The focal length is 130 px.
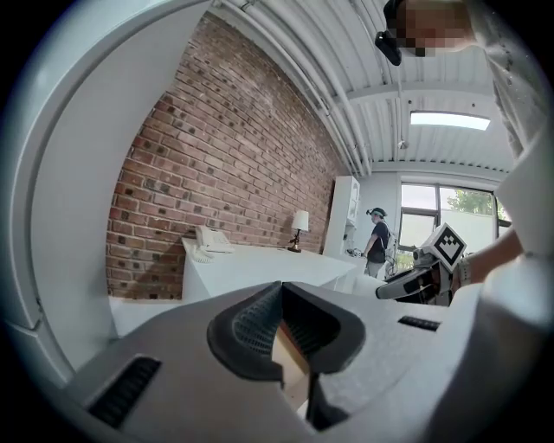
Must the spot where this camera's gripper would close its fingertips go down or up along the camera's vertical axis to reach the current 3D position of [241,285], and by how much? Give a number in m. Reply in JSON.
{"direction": "down", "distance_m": 0.123}

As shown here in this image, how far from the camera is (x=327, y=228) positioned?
198.9cm

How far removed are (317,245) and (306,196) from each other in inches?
29.00

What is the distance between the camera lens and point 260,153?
0.92 metres

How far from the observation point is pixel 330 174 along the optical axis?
187.0 cm

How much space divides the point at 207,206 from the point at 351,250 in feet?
5.80

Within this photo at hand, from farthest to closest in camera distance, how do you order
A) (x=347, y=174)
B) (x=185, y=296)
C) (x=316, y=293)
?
1. (x=347, y=174)
2. (x=185, y=296)
3. (x=316, y=293)

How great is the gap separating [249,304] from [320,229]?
1839mm

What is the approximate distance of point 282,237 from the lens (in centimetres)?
121.4

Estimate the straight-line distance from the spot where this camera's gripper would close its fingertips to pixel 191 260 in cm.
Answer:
39.9

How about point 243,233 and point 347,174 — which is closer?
point 243,233

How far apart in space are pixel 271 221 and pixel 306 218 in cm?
33.0

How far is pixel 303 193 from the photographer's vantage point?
1.39 meters

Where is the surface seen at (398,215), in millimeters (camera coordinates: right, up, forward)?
(2499, 75, 2177)

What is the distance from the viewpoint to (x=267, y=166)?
0.98m

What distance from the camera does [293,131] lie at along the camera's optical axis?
1160 millimetres

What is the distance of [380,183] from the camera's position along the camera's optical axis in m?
2.49

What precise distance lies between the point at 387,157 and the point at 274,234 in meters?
3.10

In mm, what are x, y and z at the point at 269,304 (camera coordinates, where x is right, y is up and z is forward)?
(-6, -57, 79)

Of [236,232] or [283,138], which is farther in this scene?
[283,138]

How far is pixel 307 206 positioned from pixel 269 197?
0.60 m

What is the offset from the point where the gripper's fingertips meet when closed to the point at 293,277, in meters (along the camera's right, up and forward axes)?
(0.046, -0.173, 0.374)

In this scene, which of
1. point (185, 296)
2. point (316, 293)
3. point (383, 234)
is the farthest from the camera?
point (383, 234)

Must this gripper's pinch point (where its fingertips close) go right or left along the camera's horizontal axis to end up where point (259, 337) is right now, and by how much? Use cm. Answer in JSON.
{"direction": "left", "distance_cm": 2.0}

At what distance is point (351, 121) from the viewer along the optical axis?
4.553 ft

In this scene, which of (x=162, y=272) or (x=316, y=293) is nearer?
(x=316, y=293)

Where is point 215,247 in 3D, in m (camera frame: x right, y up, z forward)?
(-0.278, -0.122, 0.536)
